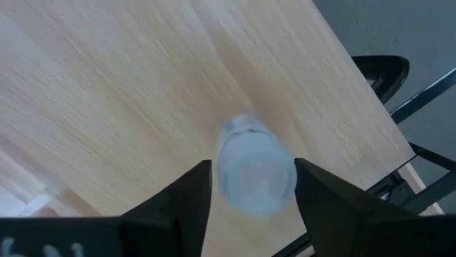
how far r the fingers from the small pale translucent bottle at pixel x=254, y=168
1.9 cm

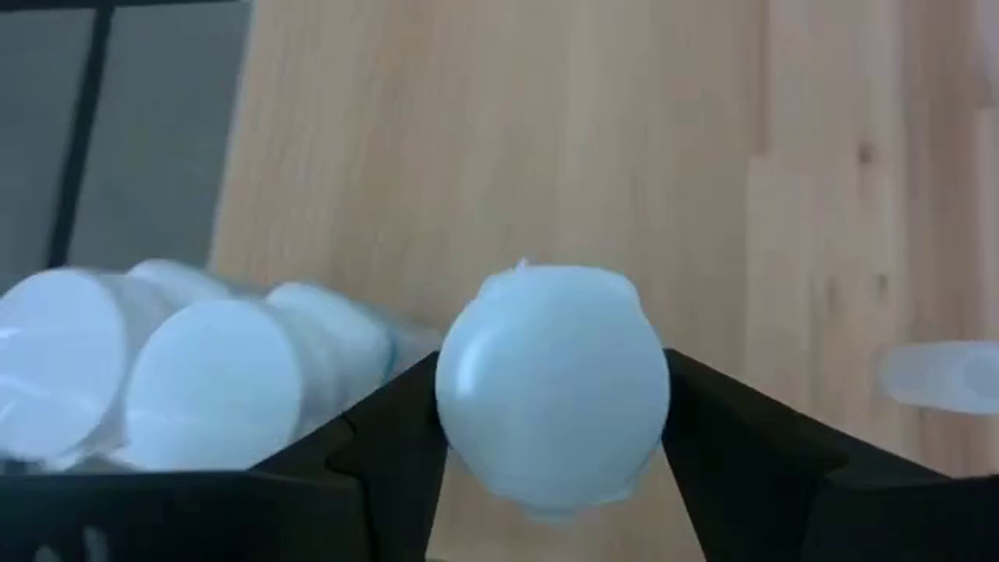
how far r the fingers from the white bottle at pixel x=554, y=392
2.8 cm

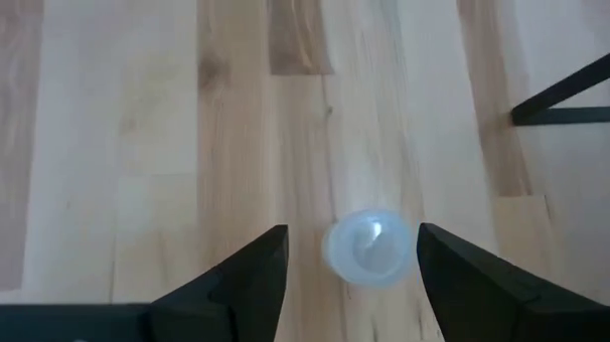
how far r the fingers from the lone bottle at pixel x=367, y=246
2.2 cm

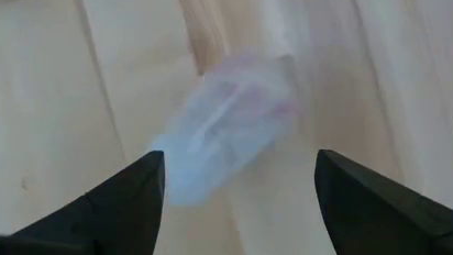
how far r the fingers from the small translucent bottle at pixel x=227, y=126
5.3 cm

